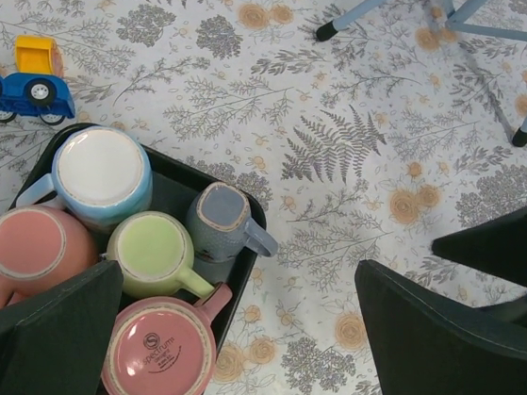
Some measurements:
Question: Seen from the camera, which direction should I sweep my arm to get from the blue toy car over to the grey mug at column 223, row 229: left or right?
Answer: Right.

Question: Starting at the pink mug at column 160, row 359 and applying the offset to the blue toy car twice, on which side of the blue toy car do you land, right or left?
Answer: Left.

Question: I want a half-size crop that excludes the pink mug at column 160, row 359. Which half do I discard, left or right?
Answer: Left.

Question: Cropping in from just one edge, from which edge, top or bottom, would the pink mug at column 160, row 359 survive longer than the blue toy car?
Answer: Top.

